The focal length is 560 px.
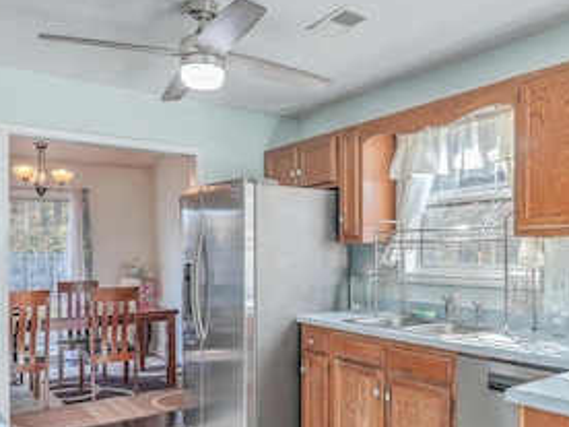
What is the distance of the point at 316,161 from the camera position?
3.81 m

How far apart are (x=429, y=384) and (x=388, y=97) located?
1998 millimetres

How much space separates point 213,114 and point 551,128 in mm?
2562

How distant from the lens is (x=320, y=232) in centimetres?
359

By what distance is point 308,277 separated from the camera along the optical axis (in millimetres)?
3504

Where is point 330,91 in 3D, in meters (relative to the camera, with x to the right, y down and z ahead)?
(0.34, -0.83, 3.96)

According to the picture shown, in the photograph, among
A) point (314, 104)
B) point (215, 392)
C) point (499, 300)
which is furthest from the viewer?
point (314, 104)

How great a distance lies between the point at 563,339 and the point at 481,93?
49.2 inches

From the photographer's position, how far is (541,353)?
204 centimetres

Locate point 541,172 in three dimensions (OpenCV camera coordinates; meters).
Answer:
(1.12, -0.17, 2.39)

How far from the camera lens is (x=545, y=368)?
1968 millimetres

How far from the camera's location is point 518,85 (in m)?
2.49

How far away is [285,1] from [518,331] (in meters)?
1.91

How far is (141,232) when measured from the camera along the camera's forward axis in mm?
7452

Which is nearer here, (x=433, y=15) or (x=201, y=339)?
(x=433, y=15)

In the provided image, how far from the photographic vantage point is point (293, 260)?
3.44 m

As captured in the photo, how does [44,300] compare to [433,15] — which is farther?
[44,300]

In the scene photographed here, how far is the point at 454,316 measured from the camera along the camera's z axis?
305cm

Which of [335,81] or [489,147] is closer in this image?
[489,147]

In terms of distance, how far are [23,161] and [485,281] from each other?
5783 mm

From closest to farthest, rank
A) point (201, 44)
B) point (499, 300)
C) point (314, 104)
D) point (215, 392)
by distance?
point (201, 44)
point (499, 300)
point (215, 392)
point (314, 104)

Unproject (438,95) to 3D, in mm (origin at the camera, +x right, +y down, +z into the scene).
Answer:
(936, -694, 3385)

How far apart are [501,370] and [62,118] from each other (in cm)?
299
